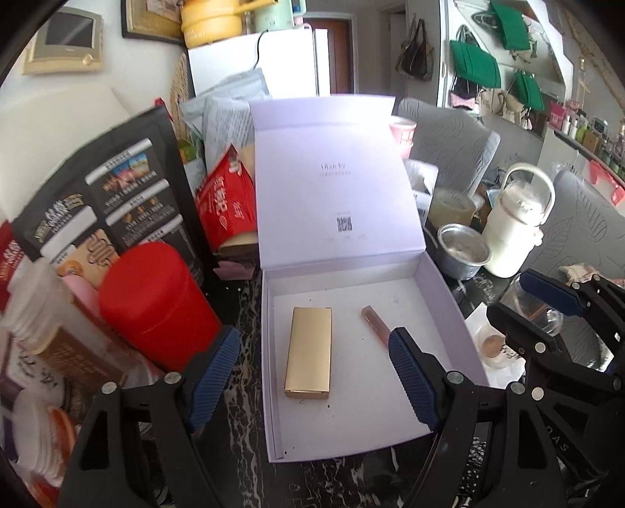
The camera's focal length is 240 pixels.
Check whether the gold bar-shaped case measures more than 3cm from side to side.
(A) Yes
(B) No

A

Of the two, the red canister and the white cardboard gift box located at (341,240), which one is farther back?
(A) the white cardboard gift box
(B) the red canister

A

